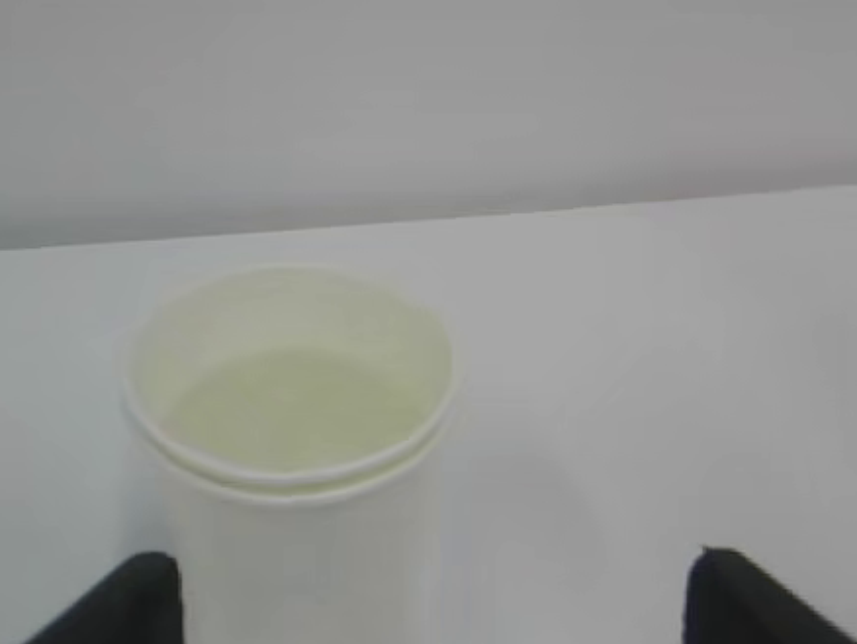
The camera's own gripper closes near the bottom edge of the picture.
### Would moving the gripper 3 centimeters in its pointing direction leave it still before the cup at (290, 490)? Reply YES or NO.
YES

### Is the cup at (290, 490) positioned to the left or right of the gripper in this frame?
Left

